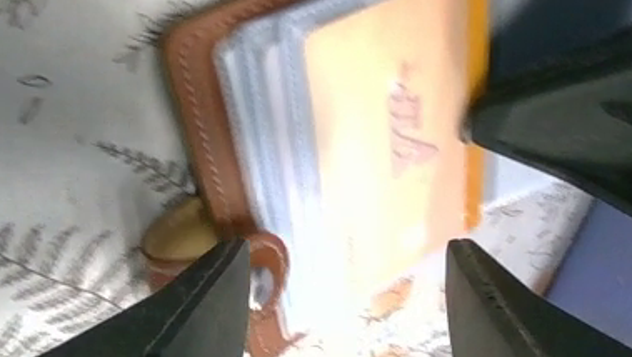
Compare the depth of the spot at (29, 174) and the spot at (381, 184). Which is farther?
the spot at (381, 184)

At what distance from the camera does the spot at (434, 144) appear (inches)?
7.6 inches

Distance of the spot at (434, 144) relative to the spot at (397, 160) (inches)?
0.5 inches

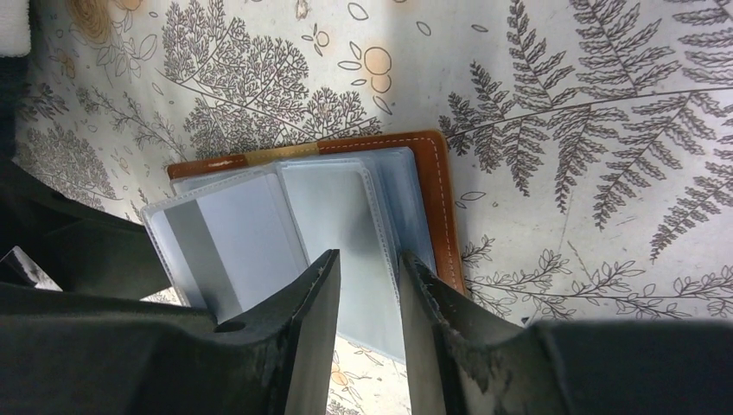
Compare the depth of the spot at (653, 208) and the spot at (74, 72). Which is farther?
the spot at (74, 72)

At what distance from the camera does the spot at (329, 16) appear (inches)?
5.4 inches

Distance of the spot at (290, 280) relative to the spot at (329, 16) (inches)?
4.6 inches

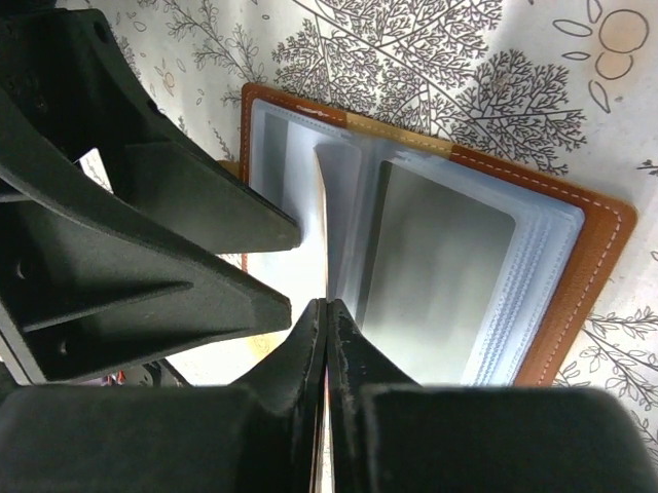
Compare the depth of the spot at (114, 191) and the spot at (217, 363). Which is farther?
the spot at (217, 363)

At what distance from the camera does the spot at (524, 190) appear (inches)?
5.4 inches

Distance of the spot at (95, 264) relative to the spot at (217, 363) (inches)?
8.1 inches

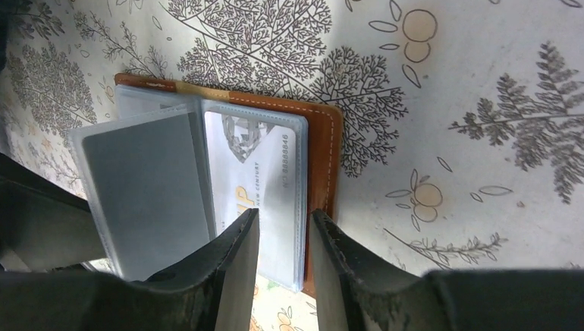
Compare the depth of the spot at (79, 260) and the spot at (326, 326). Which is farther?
the spot at (79, 260)

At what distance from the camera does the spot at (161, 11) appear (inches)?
6.6 inches

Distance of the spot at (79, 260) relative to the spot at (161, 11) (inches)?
5.3 inches

